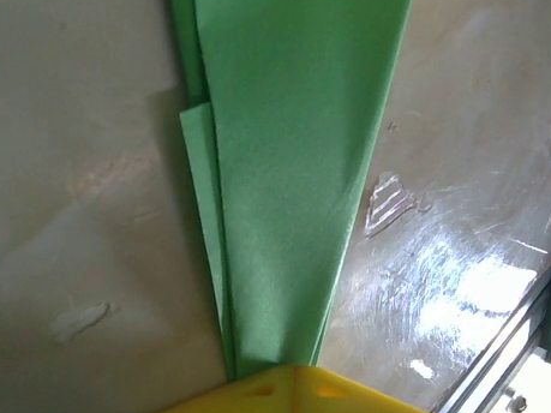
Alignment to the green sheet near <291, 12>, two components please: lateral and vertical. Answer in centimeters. 0.1 cm left, 6.9 cm up
